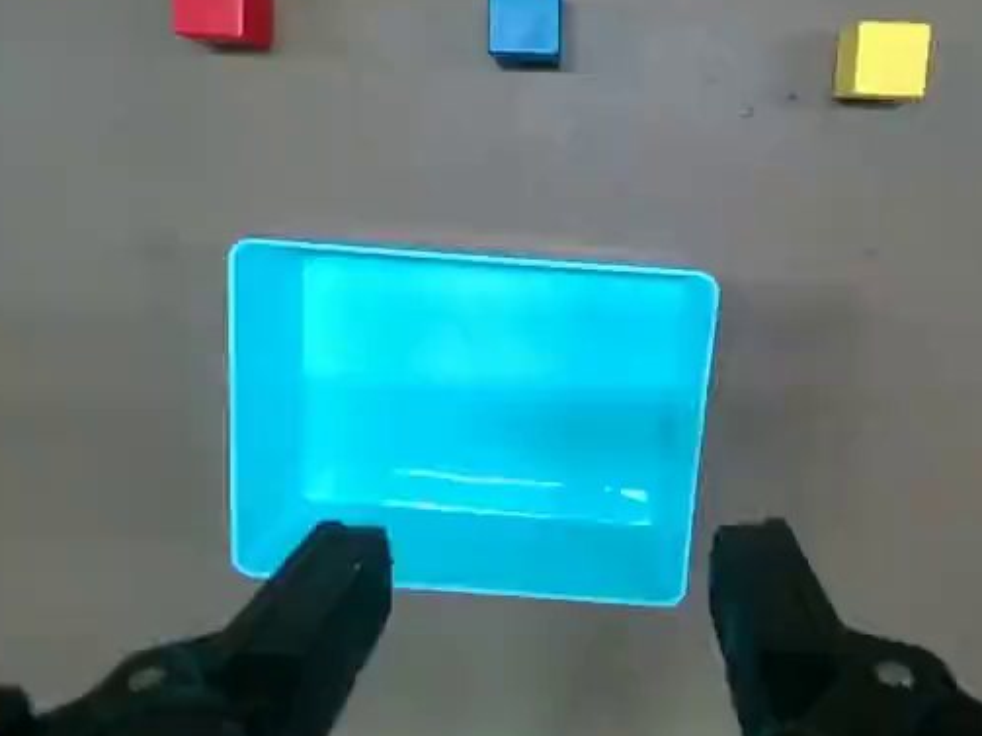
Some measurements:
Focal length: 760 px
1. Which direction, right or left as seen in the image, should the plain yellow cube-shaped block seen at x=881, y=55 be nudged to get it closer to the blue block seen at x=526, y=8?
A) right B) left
B
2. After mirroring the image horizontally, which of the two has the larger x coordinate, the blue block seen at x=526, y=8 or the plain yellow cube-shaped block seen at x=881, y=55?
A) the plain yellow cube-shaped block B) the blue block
B
